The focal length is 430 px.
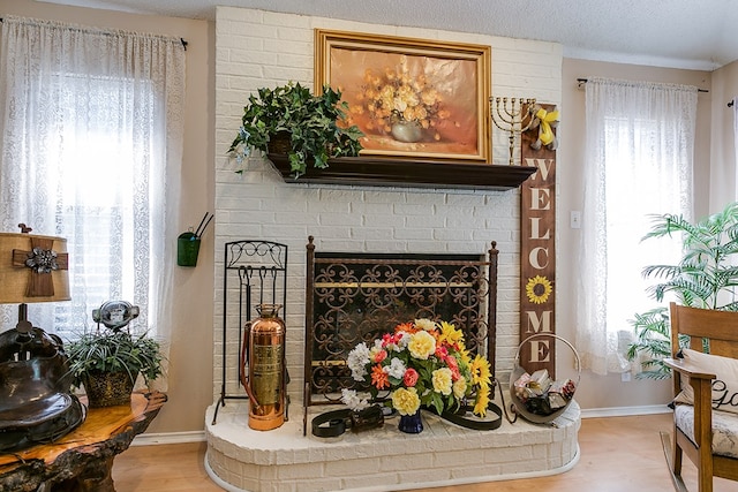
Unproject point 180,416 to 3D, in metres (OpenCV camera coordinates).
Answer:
(-1.14, 1.03, 2.58)

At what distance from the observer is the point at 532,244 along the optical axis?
277 centimetres

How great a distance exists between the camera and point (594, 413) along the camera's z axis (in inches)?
119

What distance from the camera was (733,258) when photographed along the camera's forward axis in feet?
10.1

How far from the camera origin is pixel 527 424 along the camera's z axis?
7.38 feet

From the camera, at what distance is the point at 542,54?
9.19 ft

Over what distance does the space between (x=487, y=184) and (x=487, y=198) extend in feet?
0.67

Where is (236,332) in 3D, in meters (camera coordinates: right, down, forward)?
(-0.77, 0.50, 2.48)

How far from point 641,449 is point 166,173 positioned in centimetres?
322

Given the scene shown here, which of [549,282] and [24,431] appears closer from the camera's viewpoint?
[24,431]

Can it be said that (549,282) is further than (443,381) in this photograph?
Yes

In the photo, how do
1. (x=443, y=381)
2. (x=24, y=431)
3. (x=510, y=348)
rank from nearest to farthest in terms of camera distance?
(x=24, y=431), (x=443, y=381), (x=510, y=348)

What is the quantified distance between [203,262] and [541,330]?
2177 mm

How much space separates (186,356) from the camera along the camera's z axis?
2.59 metres

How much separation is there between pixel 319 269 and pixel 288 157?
0.71 meters

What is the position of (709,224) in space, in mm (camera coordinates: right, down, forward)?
(2161, -139, 2715)

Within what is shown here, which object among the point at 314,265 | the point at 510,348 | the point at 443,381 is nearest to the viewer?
the point at 443,381

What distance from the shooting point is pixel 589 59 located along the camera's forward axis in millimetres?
3033

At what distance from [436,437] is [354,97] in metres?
1.94

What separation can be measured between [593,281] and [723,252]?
736 millimetres

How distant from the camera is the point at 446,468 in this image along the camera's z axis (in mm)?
2111

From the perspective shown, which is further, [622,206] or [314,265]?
[622,206]

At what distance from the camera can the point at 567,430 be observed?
226 cm
